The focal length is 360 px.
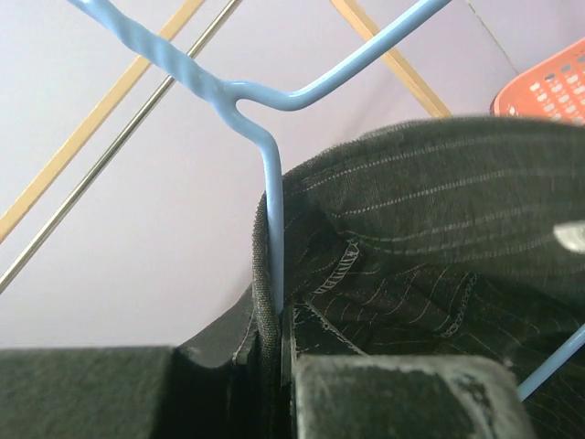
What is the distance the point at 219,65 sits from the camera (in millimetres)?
666

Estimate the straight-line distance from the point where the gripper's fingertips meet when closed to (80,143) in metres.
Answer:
0.32

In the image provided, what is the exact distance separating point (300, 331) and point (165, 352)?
0.06 metres

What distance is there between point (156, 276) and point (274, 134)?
1.176 ft

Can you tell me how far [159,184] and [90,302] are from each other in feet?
0.81

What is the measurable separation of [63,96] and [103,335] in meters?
0.42

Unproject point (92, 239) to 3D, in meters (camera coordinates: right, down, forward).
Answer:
(-0.366, 0.029, 0.631)

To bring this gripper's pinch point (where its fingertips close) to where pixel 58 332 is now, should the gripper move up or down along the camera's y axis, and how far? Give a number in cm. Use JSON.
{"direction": "down", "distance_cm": 17.2}

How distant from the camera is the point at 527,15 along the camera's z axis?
74.3 cm

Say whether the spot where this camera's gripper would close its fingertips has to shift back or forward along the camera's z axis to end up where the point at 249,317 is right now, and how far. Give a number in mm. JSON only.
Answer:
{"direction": "back", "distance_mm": 54}

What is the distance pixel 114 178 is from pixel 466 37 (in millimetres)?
823

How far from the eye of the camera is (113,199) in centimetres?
63.6

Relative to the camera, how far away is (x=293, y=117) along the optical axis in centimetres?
72.2

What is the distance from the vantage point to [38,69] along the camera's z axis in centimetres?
55.4

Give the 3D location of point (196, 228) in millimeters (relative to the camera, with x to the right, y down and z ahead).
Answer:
(-195, 11, 688)

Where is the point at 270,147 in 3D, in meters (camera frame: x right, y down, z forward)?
(-0.007, -0.021, 0.099)

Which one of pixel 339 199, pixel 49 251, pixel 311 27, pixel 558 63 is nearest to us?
pixel 339 199

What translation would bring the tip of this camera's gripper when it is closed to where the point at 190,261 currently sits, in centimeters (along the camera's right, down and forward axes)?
(-19.9, 5.0, 54.3)

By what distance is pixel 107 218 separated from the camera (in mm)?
636

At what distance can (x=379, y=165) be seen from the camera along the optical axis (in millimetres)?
123

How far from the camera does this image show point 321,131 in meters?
0.74

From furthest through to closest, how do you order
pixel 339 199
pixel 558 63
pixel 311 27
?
pixel 311 27
pixel 558 63
pixel 339 199

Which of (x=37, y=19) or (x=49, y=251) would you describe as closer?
(x=37, y=19)

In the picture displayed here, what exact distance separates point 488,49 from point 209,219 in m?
0.76

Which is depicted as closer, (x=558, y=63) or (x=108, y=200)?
(x=558, y=63)

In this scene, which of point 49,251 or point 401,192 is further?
point 49,251

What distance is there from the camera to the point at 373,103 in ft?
2.53
